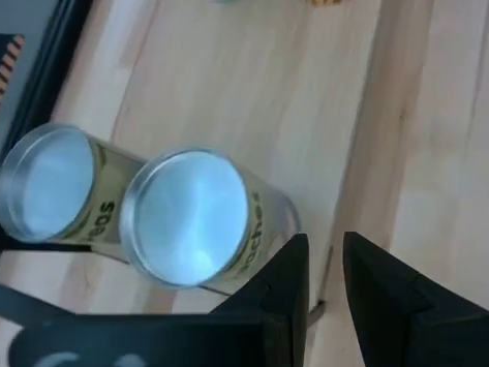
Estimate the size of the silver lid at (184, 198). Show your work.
True size: about 6.5 cm
Opposite edges: (184, 150), (184, 285)
Apparent size = 285 - 150 = 135 px
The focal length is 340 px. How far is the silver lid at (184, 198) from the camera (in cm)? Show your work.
Depth = focal length * true size / apparent size = 340 * 6.5 / 135 = 16.4 cm
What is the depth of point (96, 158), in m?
0.18
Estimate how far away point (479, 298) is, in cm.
24.1
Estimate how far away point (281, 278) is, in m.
0.07
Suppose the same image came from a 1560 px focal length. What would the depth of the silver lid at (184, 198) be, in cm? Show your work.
Depth = focal length * true size / apparent size = 1560 * 6.5 / 135 = 75.1 cm
